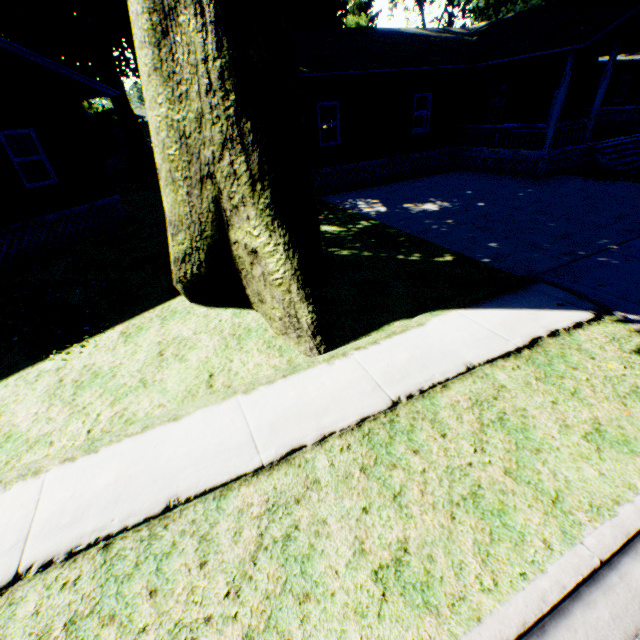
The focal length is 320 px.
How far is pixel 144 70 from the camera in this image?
5215 mm

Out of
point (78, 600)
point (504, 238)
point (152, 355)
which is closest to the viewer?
point (78, 600)

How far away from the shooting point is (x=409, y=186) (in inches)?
585

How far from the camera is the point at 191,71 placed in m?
4.83

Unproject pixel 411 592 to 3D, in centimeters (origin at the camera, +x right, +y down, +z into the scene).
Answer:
(71, 211, 248)

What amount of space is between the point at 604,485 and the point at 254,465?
3.44 meters

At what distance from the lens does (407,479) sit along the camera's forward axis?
3225mm

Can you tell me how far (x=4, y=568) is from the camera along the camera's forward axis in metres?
2.86

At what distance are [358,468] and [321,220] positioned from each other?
956 centimetres

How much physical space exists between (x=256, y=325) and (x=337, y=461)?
3249mm

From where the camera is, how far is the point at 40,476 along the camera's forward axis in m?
3.60

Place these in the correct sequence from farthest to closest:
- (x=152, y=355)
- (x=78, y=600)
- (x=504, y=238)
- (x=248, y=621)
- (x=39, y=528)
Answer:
1. (x=504, y=238)
2. (x=152, y=355)
3. (x=39, y=528)
4. (x=78, y=600)
5. (x=248, y=621)

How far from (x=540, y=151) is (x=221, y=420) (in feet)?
53.7

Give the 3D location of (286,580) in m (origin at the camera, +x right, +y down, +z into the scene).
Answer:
(-0.27, 2.12, 2.61)

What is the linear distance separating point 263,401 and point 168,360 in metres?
2.12

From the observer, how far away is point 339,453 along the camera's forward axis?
3.53 m

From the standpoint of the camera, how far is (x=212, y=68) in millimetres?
4645

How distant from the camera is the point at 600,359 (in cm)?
440

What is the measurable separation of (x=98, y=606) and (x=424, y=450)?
3.18m

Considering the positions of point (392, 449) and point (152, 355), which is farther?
point (152, 355)

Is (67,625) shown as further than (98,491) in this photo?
No

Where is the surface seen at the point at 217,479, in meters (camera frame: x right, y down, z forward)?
(-1.09, 1.69, 3.40)

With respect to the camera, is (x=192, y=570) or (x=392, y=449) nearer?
(x=192, y=570)
